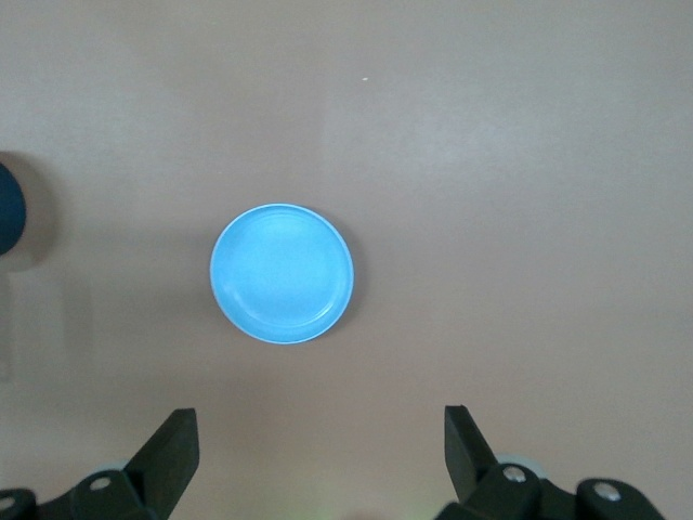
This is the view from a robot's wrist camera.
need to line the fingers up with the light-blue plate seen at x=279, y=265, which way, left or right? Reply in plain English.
For alignment with the light-blue plate seen at x=279, y=265, the direction of travel is left.
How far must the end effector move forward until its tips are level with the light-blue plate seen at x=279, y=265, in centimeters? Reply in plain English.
Along the gripper's pointing direction, the light-blue plate seen at x=279, y=265 lies ahead of the fingertips by 43.3 cm.
